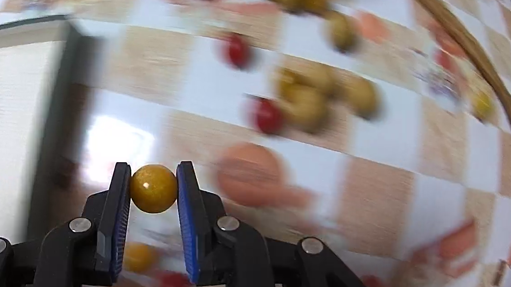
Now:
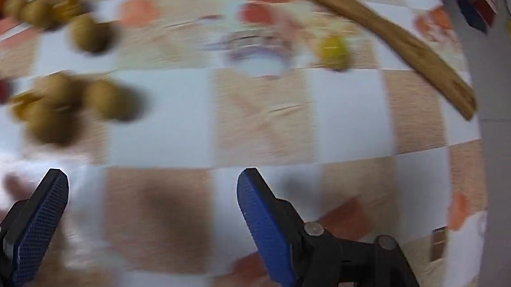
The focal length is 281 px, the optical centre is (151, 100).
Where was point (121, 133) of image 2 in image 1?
[366, 130]
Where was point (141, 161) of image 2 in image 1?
[375, 156]
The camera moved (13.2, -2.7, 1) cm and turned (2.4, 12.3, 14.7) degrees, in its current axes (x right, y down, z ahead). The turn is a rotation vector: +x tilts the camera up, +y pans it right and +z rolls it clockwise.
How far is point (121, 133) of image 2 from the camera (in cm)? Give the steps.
In image 1: (366, 130)
Lens distortion: too large to triangulate
Depth by eye ≈ 17.3 cm
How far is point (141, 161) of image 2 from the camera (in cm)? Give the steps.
In image 1: (375, 156)
Lens distortion: too large to triangulate
Depth by eye ≈ 16.5 cm
